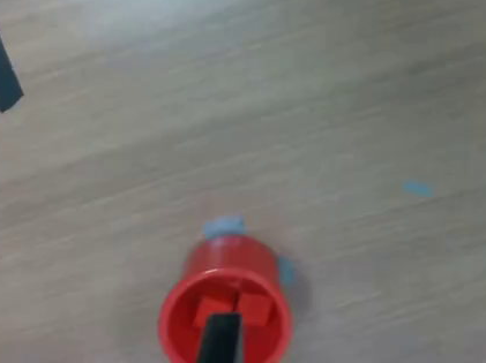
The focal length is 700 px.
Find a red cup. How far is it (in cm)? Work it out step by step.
Location: (232, 271)
Opposite edges: (165, 298), (284, 298)
Apparent size = 284 - 165 = 119 px
Physical size ≈ 8.5 cm
Depth = focal length × physical size / apparent size = 700 × 8.5 / 119 = 50.0 cm
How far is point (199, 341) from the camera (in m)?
0.552
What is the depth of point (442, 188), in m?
0.569
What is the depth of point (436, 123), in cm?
55.5
